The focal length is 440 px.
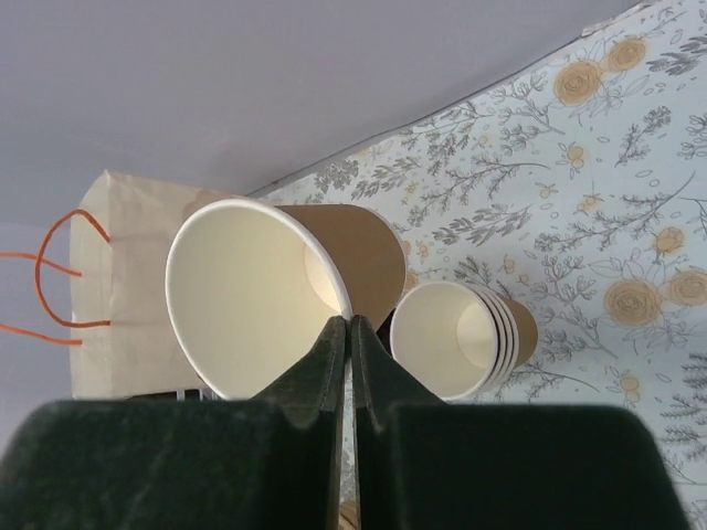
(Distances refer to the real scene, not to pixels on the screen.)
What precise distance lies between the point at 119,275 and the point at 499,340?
1.049ft

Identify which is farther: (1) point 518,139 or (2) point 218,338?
(1) point 518,139

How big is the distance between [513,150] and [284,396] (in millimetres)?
411

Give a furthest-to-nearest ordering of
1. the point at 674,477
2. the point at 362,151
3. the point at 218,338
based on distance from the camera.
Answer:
1. the point at 362,151
2. the point at 674,477
3. the point at 218,338

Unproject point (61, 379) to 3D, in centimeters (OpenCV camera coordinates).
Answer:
(-54.9, 20.5, 80.5)

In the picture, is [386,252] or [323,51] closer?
[386,252]

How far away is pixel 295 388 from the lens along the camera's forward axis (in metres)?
0.085

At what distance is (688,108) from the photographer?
1.100 ft

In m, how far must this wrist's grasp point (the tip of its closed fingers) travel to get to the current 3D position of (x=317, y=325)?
0.068

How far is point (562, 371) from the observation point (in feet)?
1.257

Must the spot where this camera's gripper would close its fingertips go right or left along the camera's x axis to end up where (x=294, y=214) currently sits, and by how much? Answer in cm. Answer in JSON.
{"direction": "left", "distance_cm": 1.9}

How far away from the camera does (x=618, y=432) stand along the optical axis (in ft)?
0.107

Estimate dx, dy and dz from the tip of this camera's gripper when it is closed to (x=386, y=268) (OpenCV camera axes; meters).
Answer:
(0.015, -0.020, 0.041)

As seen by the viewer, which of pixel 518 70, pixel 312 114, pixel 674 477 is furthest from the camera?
pixel 312 114

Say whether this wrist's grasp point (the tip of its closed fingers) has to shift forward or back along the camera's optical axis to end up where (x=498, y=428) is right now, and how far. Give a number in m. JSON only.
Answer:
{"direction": "back", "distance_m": 0.116}

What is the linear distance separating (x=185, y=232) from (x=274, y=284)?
5.7 cm

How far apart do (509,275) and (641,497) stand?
0.412 metres

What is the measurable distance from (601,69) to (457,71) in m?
0.132

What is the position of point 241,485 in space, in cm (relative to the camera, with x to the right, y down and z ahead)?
(-0.8, 1.5, 3.1)

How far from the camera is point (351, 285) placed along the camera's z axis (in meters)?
0.150

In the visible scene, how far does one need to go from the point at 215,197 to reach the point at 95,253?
131mm

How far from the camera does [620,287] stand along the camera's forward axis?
1.175ft

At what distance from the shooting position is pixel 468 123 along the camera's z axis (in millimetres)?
461

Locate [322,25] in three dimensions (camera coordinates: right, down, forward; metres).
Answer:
(-0.027, -0.207, 0.366)

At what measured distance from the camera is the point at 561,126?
397mm

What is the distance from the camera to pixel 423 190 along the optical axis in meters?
0.493
